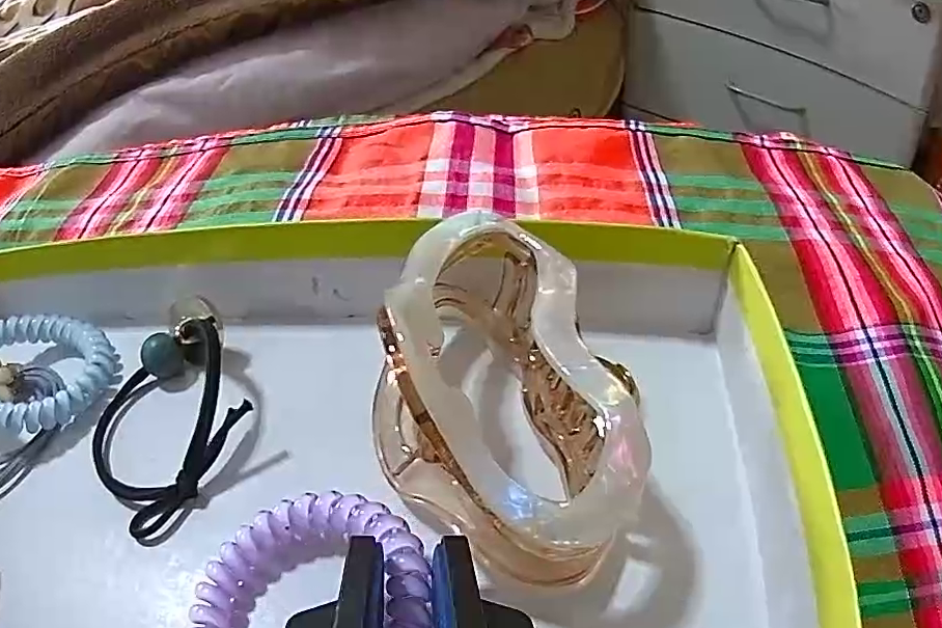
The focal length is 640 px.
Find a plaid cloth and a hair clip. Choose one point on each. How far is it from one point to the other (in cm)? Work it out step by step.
Plaid cloth: at (933, 409), depth ≈ 14.2 cm
Hair clip: at (477, 264), depth ≈ 15.7 cm
Difference across the image ≈ 14.5 cm
Depth difference = 15.7 - 14.2 = 1.5 cm
Distance = √(difference across the image² + depth difference²) = √(14.5² + 1.5²) = 14.6 cm
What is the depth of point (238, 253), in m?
0.18
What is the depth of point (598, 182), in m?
0.22
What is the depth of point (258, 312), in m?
0.19
